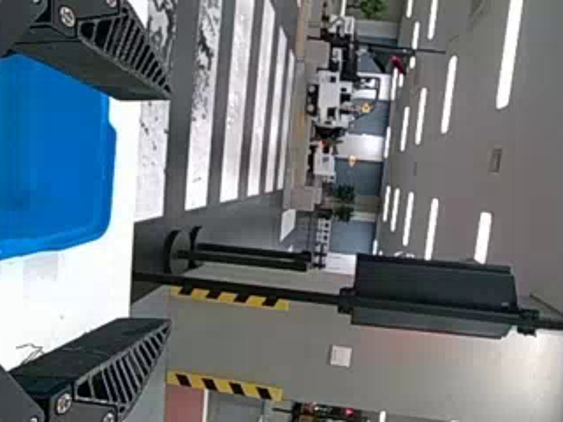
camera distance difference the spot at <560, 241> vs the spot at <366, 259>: 92cm
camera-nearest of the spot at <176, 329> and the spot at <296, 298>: the spot at <296, 298>
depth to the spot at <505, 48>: 394cm
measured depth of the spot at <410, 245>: 764cm
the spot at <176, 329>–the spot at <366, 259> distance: 149cm
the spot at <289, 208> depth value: 738cm
